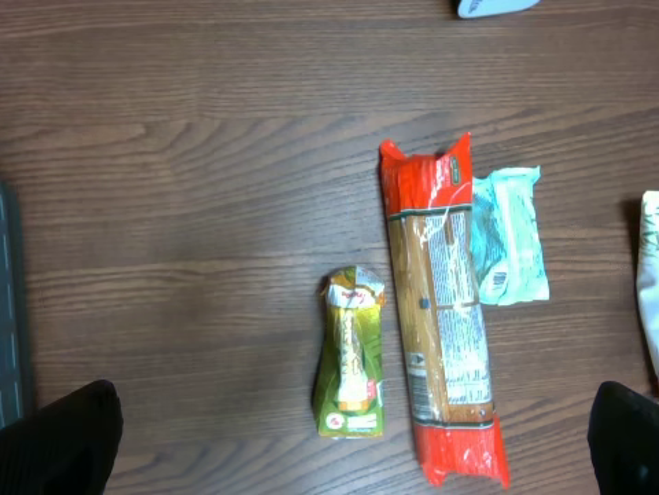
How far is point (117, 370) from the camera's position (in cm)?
38.6

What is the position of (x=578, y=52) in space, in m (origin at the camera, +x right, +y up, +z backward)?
(0.253, 0.197, -0.439)

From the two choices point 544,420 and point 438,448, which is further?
point 544,420

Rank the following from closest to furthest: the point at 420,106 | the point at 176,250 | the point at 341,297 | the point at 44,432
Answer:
the point at 44,432 → the point at 341,297 → the point at 176,250 → the point at 420,106

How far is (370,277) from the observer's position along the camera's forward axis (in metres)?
0.383

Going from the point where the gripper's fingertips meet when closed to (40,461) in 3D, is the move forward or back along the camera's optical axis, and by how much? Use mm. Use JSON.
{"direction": "back", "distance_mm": 21}

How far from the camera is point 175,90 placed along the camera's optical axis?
1.310 feet

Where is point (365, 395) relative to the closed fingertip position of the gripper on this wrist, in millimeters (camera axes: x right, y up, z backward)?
(26, -84, -261)

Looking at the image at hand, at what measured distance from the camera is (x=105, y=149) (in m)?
0.392

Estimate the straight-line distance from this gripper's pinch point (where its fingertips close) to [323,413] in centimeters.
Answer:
28.3

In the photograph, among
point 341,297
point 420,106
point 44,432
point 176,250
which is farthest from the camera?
point 420,106

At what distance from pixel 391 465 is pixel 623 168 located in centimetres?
37.3

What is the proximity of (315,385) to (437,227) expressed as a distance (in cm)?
17.7

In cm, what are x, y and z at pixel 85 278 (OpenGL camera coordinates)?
(-20.7, -2.6, -38.6)

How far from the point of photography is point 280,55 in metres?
0.409

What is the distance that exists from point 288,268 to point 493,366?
0.216 metres

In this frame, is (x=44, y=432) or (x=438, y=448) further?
(x=438, y=448)

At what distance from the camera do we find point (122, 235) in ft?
1.282

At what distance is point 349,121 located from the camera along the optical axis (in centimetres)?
41.3

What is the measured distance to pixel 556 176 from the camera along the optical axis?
43.2cm

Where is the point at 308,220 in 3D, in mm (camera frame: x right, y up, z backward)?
(-19, 24, -407)

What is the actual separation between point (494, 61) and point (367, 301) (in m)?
0.269

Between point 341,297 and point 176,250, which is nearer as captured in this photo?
point 341,297

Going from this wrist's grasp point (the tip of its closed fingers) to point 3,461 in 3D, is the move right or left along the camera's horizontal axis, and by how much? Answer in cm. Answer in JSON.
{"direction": "left", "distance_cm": 5.1}

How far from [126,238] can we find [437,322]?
274mm

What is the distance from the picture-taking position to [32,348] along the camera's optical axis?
37.9 cm

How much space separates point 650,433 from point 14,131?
1.529 feet
